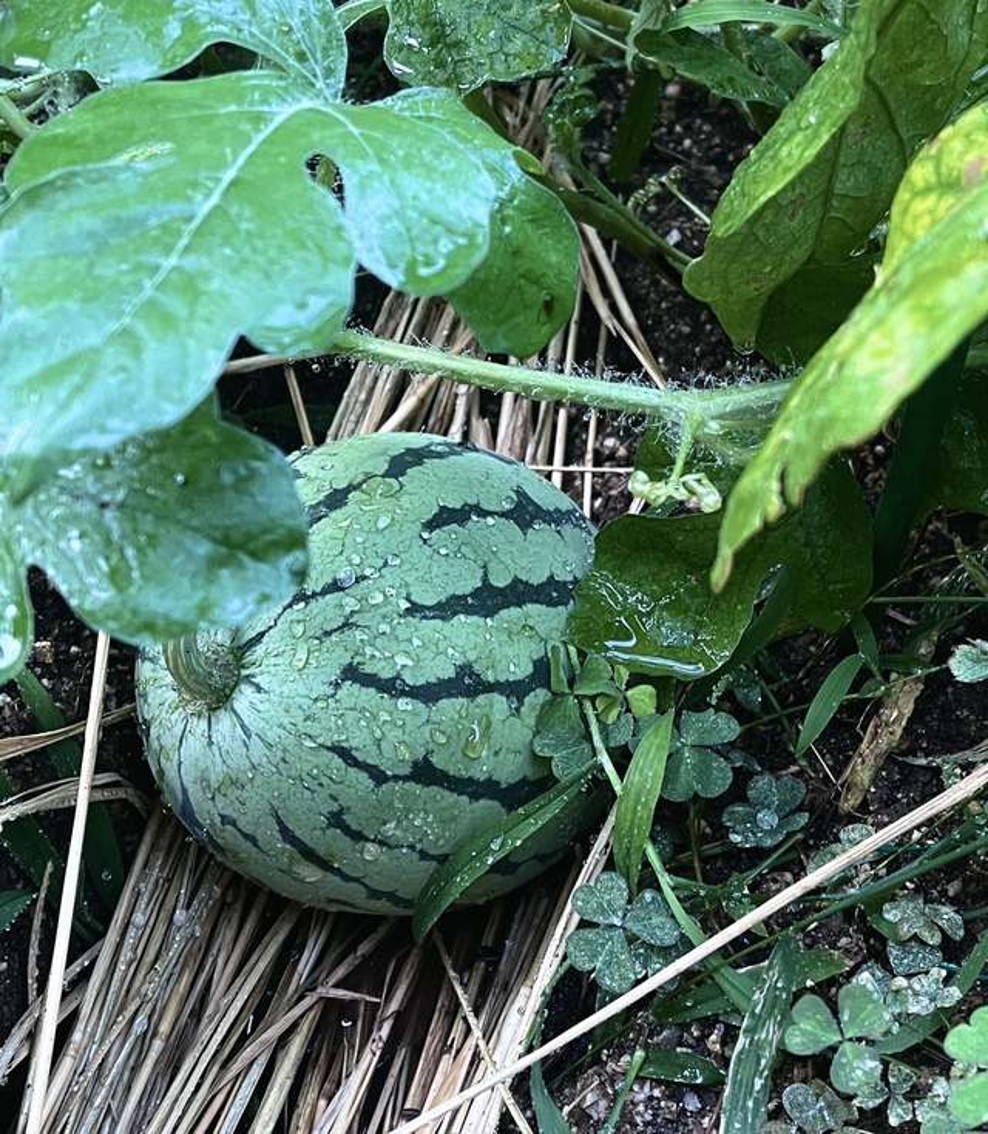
Jaw opening for the plant stem located at (567, 386)? -> 6 mm
the striped watermelon located at (378, 679) broader than 200 mm -> nope
Find the distance between the striped watermelon located at (378, 679) and the camera. -> 458 mm
Measure the width of the green foliage located at (621, 934) from the image. -> 27 mm
How far does the plant stem located at (567, 386) lie from the point of view of this shot? -> 416 mm
Report the depth value at the wet leaf located at (678, 594). -> 455 mm
Based on this photo, what's the distance between the wet leaf located at (678, 594) and the green foliage located at (621, 934)? -> 87 mm
